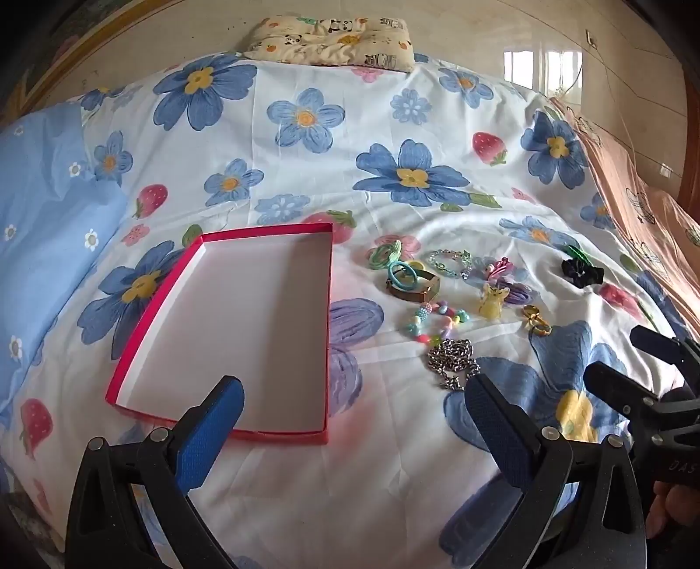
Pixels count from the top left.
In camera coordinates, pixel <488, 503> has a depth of 12.6 centimetres.
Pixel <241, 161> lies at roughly 53.5 centimetres from the camera.
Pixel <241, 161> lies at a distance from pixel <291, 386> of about 55.5 centimetres.
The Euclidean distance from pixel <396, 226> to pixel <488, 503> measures 40.4 centimetres.
